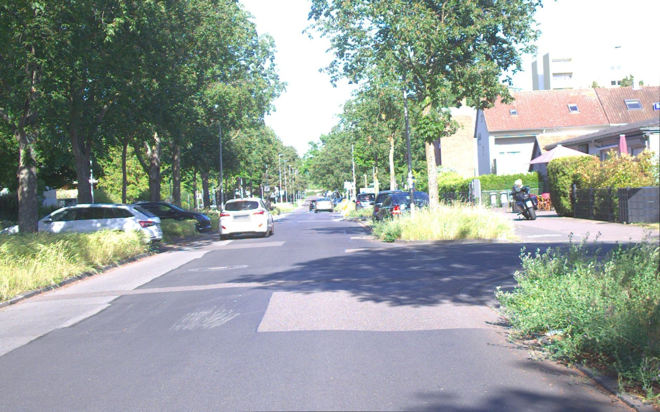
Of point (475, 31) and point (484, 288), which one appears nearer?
point (484, 288)

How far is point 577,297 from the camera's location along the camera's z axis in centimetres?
1005

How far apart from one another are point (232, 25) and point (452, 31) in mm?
9872

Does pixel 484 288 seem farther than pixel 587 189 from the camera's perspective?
No

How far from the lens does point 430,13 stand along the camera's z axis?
3281 cm

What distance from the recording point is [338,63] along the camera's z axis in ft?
114

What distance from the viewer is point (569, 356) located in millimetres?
10133

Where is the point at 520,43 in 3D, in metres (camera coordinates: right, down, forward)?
(5.95, -4.84, 36.29)

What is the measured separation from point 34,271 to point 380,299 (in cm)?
803

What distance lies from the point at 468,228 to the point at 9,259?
45.9ft

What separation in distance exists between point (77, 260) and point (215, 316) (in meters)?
10.2

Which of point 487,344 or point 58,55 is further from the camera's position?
point 58,55

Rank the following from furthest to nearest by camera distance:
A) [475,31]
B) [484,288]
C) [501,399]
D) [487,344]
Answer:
[475,31] > [484,288] > [487,344] > [501,399]

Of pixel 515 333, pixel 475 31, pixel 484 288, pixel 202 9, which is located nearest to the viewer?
pixel 515 333

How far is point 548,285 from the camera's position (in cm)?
1244

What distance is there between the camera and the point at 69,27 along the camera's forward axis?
98.7 feet

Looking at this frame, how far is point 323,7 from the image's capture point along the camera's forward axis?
36.6 m

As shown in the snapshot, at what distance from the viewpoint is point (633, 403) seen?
327 inches

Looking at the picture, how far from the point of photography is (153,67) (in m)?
35.0

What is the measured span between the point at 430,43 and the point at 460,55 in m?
2.07

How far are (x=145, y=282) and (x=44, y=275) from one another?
73.6 inches

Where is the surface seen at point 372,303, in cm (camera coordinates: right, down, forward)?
(60, 136, 1576)

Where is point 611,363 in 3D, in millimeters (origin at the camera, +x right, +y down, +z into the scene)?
(2406, 1363, 9987)
